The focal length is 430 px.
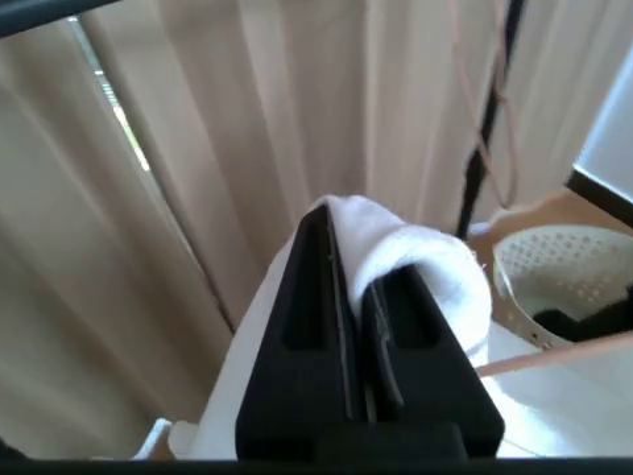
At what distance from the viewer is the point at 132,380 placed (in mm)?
940

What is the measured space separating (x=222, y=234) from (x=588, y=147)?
3.616 ft

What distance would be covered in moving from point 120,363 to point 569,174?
4.475 feet

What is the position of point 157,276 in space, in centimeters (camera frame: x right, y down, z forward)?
(-29.3, 7.2, 78.5)

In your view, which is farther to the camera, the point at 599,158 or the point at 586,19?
the point at 599,158

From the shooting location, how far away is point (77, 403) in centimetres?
87.6

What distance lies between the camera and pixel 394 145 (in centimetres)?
87.5

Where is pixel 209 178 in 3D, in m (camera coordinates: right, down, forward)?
(-0.177, -0.097, 0.701)

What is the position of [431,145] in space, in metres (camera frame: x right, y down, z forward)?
(0.251, -0.200, 0.935)

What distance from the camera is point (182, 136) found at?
62.6cm

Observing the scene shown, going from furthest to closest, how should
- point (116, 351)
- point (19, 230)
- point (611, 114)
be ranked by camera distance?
point (611, 114) > point (116, 351) > point (19, 230)

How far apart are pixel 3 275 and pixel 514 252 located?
1110 mm

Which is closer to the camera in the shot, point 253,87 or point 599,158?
point 253,87

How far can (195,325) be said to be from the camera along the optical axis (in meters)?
0.924

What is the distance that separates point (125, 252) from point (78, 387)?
0.348m

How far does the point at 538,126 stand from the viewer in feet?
3.491

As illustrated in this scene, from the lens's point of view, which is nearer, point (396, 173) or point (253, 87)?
point (253, 87)

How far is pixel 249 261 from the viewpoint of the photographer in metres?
0.883

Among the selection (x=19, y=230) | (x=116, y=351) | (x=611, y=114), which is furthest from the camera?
(x=611, y=114)

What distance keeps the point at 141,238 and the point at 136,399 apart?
0.493 m

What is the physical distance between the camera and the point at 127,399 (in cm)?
97.4

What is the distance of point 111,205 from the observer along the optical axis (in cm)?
64.4

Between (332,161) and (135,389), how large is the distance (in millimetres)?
681
